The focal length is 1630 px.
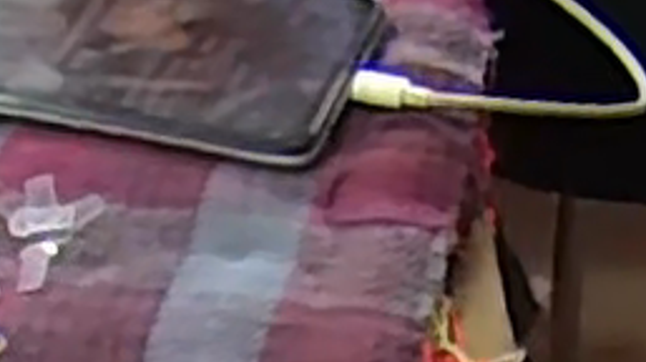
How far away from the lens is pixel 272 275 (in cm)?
42.9

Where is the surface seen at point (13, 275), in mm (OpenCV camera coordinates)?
(-81, 25, 438)

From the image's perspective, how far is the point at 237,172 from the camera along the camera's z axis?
45.6 centimetres

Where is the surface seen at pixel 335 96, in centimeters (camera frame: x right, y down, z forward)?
(0.4, -2.4, 47.2)

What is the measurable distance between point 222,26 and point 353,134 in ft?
0.194

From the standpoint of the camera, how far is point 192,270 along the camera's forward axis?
0.433 meters

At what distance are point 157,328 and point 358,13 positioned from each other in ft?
0.421

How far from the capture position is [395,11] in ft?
1.639

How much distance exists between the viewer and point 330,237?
43.8 cm

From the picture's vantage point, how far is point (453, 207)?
44.4 cm

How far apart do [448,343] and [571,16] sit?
175 millimetres

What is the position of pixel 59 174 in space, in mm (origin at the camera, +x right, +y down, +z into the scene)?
(-73, -2, 462)

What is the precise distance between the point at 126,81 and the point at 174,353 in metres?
0.102

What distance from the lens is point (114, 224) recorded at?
1.468ft

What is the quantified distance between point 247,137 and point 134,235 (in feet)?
0.144

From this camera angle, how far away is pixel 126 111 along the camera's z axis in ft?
1.545

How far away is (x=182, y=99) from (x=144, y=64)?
2.3 cm

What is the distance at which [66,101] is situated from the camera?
48.1 cm
